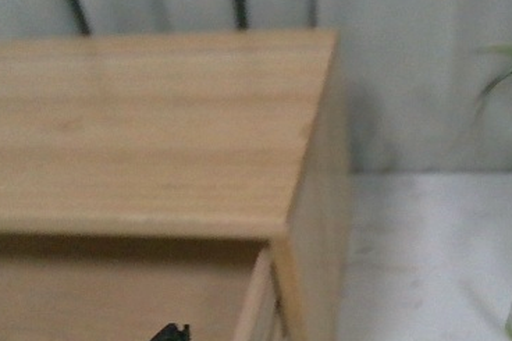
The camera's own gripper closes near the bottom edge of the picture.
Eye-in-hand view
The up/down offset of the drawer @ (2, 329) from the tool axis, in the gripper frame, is 176 millimetres down.
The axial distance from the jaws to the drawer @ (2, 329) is 187 millimetres.
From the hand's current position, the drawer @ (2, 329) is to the left.
